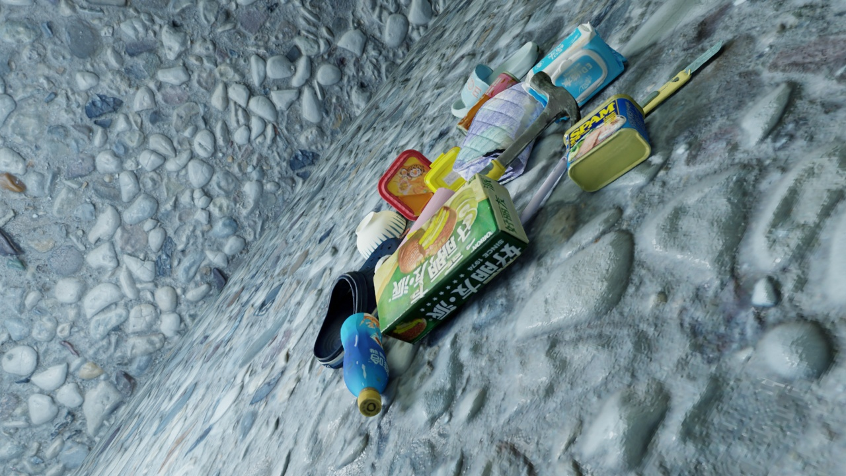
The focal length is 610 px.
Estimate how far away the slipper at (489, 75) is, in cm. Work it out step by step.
Opposite edges: (451, 106), (538, 48)
Actual span parallel to the image plane ~ 23.1 cm
Span in the image = sqrt((538 - 451)**2 + (106 - 48)**2) = 105 px
Depth = focal length * actual span / span in the image = 610 * 23.1 / 105 = 134.2 cm
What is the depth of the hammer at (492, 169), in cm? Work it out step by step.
Opposite edges: (403, 240), (578, 107)
Actual span parallel to the image plane ~ 32.8 cm
Span in the image = sqrt((578 - 403)**2 + (240 - 107)**2) = 220 px
Depth = focal length * actual span / span in the image = 610 * 32.8 / 220 = 90.9 cm
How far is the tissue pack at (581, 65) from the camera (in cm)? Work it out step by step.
Opposite edges: (540, 103), (606, 43)
Actual span parallel to the image plane ~ 13.7 cm
Span in the image = sqrt((606 - 540)**2 + (103 - 43)**2) = 89 px
Depth = focal length * actual span / span in the image = 610 * 13.7 / 89 = 93.9 cm
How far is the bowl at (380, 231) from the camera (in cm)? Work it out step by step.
Opposite edges: (357, 250), (405, 219)
Actual span parallel to the image plane ~ 11.9 cm
Span in the image = sqrt((405 - 357)**2 + (250 - 219)**2) = 57 px
Depth = focal length * actual span / span in the image = 610 * 11.9 / 57 = 127.4 cm
